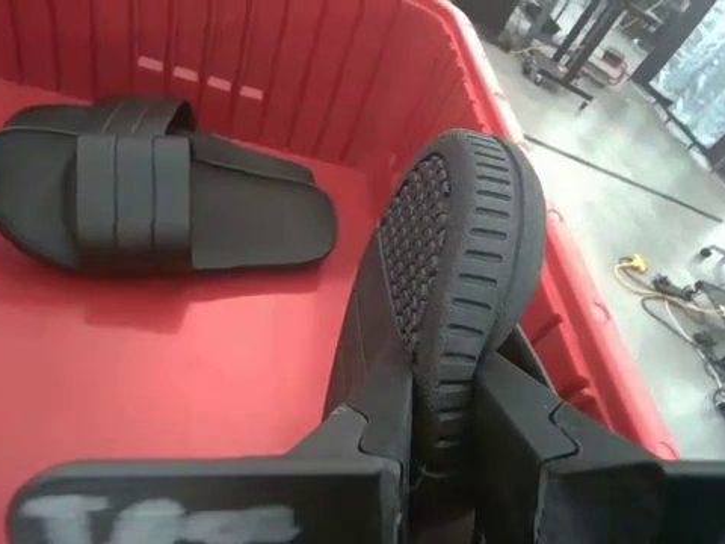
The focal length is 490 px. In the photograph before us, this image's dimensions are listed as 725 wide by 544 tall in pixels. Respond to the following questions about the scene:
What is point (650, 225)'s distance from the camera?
118.91 inches

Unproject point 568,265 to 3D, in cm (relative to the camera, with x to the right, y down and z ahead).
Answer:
(9.9, -0.3, 23.1)

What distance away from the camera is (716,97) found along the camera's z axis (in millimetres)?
4246

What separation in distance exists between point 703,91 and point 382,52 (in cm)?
527.1

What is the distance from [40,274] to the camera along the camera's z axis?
0.369m

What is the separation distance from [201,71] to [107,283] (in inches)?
8.87

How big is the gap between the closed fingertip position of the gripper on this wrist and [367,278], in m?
0.029

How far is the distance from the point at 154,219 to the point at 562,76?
4.428m

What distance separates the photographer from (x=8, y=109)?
0.458 metres

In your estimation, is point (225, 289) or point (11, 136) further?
point (225, 289)

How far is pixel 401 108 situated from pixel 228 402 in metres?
0.317

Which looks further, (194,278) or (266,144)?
(266,144)

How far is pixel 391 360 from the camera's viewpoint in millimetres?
92

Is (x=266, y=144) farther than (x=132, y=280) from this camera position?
Yes

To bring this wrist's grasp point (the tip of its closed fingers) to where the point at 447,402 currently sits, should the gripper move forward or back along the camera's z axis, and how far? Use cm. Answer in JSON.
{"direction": "back", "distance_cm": 2.1}

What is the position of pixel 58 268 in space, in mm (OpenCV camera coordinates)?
(-209, -2, 349)

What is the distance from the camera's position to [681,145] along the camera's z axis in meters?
4.532

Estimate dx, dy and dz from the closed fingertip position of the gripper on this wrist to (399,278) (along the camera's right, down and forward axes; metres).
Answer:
(-0.009, -0.018, 0.000)

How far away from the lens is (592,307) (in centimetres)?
21.2

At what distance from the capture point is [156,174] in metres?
0.345

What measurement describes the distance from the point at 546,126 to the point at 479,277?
361.3 cm

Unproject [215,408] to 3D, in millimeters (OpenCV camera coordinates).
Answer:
(-101, 95, 345)

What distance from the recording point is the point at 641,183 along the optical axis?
11.107 ft

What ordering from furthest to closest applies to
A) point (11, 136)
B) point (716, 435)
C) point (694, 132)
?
point (694, 132)
point (716, 435)
point (11, 136)

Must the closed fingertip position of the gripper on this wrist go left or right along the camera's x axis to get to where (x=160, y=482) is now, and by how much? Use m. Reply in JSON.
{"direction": "left", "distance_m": 0.032}

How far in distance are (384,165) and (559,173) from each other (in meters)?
2.805

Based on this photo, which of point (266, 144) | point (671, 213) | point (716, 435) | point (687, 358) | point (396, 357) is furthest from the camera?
point (671, 213)
